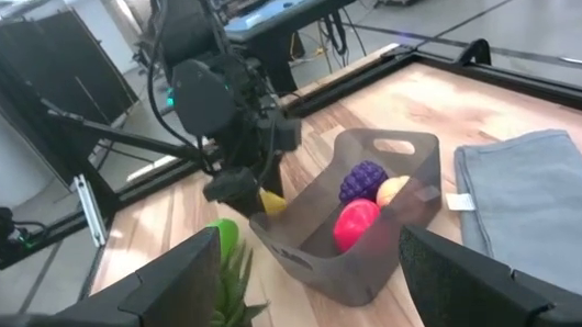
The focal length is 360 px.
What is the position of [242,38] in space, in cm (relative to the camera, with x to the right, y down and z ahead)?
(-15.0, -37.9, 109.6)

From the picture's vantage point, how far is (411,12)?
4.139m

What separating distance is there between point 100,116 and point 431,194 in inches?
180.20

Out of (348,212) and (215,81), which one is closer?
(215,81)

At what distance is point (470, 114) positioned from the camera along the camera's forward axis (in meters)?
0.540

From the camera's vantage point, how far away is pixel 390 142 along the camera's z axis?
43.7 centimetres

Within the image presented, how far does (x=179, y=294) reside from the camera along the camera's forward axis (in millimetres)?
71

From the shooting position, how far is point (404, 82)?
2.352 ft

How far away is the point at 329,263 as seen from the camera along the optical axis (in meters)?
0.299

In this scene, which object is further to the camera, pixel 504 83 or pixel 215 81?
pixel 504 83

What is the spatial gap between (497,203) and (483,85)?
0.971 ft

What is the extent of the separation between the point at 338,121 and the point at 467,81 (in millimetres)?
228

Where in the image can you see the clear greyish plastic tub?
(364, 236)

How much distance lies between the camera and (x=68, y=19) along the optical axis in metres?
4.219

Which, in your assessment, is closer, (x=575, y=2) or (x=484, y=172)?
(x=484, y=172)

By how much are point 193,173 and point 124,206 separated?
0.166 metres

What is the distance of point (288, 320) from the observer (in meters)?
0.360

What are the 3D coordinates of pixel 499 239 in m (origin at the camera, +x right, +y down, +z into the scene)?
(0.192, 0.071, 0.334)
